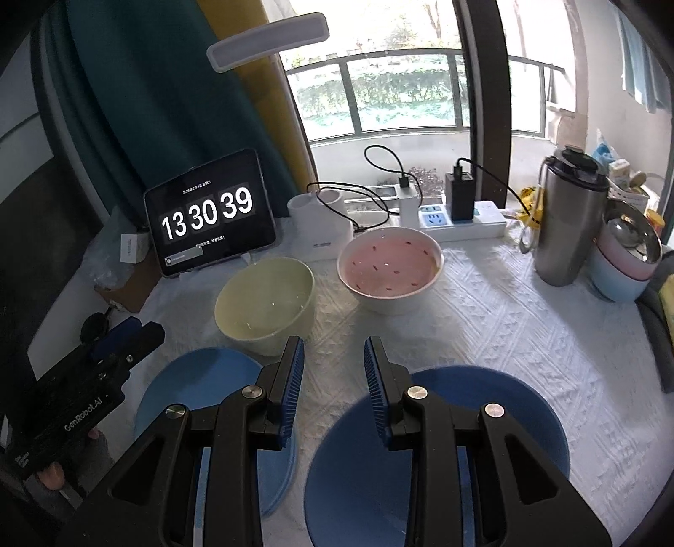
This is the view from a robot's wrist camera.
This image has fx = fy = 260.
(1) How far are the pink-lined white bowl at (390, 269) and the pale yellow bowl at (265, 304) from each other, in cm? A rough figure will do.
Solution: 17
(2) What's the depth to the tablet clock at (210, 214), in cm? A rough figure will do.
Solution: 41
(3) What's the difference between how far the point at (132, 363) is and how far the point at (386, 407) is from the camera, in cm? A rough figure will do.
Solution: 6
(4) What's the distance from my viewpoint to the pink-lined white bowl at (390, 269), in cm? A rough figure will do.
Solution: 33
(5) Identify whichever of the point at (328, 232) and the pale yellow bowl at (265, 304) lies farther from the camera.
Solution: point at (328, 232)
